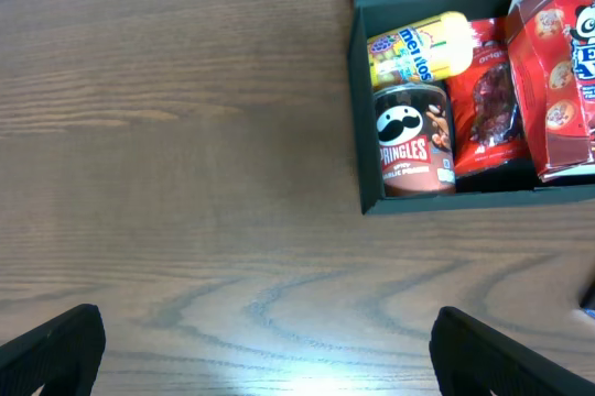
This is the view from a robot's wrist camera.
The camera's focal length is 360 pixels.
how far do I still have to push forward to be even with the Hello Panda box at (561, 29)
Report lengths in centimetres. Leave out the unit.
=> 22.0
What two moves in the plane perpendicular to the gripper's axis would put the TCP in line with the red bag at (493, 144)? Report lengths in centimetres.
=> right: 20.7 / down: 2.5
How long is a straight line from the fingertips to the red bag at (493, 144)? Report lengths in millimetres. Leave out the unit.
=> 318
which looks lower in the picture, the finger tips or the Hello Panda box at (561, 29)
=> the finger tips
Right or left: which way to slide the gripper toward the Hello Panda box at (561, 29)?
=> right
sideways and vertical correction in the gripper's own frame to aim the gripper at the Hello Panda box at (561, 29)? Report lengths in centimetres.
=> right: 22.0 / up: 7.0
